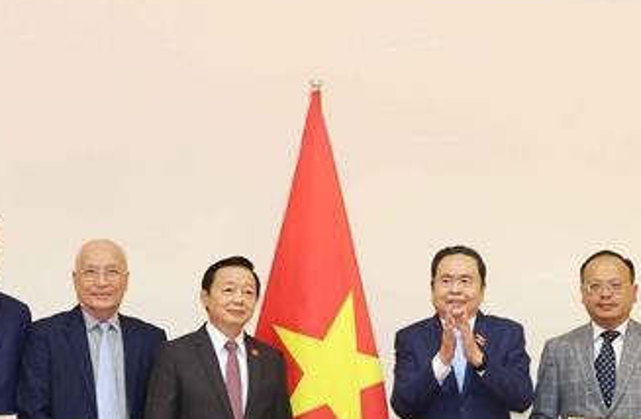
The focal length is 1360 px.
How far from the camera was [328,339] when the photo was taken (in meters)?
5.35

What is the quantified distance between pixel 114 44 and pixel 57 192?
70 cm

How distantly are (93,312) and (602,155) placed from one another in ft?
8.06

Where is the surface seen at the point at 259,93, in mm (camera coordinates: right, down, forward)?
(-269, -514, 6006)

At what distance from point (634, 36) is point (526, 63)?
1.61ft

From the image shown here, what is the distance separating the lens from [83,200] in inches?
231

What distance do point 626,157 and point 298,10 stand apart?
1.58 m

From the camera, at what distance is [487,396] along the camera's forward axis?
4.93 m

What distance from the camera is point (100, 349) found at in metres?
4.93

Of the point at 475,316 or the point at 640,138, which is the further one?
the point at 640,138

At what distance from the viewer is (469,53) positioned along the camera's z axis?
20.0 ft

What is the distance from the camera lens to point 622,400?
195 inches

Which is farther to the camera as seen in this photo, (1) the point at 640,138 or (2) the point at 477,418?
(1) the point at 640,138

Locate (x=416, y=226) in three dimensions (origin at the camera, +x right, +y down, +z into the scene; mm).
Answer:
(421, 74, 6012)

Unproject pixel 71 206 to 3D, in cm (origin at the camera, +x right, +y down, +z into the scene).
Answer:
(-108, -1, 586)

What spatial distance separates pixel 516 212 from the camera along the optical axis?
604 centimetres

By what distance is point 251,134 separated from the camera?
5988 mm

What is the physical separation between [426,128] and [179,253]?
1.22 metres

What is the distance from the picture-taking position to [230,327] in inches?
192

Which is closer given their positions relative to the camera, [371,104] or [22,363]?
[22,363]

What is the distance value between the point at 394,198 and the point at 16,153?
1669mm
